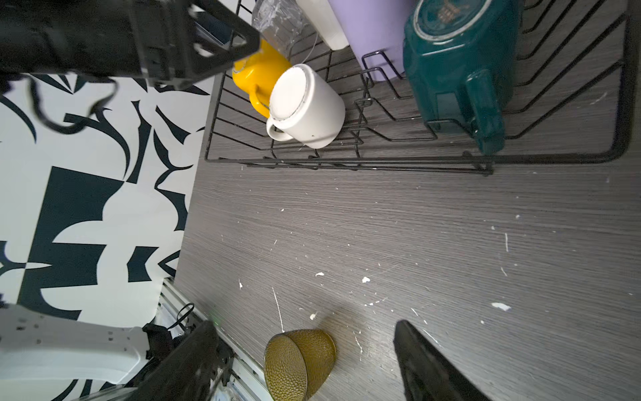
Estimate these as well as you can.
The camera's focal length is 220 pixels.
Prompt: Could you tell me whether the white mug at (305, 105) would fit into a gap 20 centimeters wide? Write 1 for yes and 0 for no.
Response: 1

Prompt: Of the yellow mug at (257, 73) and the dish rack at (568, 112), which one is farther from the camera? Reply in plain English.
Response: The more distant is the yellow mug.

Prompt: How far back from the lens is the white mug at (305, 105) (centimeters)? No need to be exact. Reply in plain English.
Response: Depth: 27 centimeters.

